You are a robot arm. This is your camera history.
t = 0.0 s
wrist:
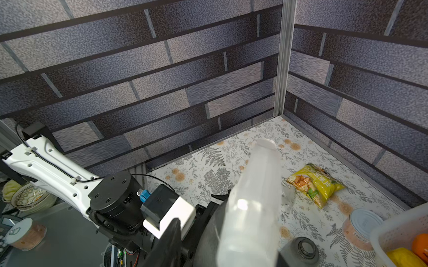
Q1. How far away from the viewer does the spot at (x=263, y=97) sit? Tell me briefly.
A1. Depth: 83.7 cm.

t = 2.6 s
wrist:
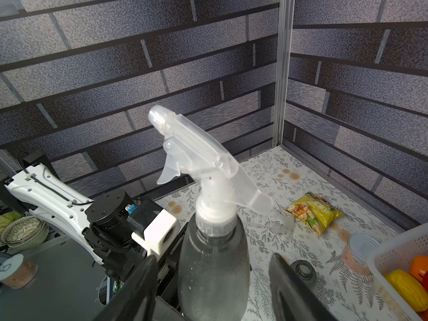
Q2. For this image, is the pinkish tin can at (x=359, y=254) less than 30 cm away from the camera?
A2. no

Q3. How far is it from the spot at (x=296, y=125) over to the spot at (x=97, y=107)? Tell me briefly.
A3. approx 77.6 cm

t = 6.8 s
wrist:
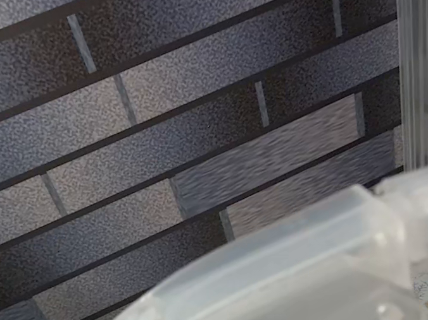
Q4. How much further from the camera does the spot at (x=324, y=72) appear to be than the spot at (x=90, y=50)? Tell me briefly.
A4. The gap is 13.4 cm.

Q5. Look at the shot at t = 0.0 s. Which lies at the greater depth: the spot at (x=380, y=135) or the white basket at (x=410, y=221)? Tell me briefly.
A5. My answer is the spot at (x=380, y=135).

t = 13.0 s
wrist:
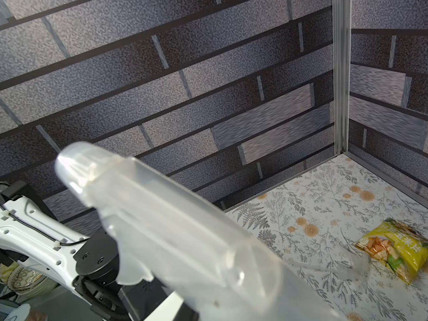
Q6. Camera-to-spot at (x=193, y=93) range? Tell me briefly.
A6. That's 61.9 cm.

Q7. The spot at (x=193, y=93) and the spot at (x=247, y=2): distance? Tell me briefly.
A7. Looks like 24.7 cm.

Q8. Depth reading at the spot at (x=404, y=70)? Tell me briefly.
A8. About 50.6 cm from the camera.

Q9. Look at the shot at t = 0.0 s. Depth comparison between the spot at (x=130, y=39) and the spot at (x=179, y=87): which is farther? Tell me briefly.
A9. The spot at (x=179, y=87) is the more distant one.

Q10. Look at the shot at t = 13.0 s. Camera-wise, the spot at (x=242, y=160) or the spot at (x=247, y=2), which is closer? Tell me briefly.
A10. The spot at (x=247, y=2) is the nearer one.

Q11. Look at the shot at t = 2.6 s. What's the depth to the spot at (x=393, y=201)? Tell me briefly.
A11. Somewhere near 55.4 cm.

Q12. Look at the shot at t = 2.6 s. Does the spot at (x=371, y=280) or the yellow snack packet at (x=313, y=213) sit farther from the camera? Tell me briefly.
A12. The yellow snack packet at (x=313, y=213) is the farther one.

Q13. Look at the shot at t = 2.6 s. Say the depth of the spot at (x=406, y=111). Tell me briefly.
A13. Close to 45.8 cm.

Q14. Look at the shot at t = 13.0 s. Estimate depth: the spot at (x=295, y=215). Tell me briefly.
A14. Estimated at 65.0 cm.

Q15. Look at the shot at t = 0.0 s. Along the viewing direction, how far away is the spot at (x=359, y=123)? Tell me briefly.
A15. I'd estimate 56.4 cm.

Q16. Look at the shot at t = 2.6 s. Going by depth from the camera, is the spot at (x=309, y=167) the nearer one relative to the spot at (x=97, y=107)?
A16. no

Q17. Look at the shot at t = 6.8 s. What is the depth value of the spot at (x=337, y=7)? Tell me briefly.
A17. About 71.3 cm.

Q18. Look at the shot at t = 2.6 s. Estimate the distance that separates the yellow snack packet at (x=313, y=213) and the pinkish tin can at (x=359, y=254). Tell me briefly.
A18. Around 14.5 cm, point to point.

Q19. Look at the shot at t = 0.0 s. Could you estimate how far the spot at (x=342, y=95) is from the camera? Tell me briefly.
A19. 58.5 cm or so.

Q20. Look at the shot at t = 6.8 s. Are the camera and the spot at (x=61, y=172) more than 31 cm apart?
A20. yes

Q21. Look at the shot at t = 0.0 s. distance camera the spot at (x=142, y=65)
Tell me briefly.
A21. That's 54.6 cm.

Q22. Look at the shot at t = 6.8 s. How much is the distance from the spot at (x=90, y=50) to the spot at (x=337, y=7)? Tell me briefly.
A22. Roughly 38.1 cm.

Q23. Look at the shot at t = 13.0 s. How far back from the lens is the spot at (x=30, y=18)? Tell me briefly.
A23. 48.7 cm.

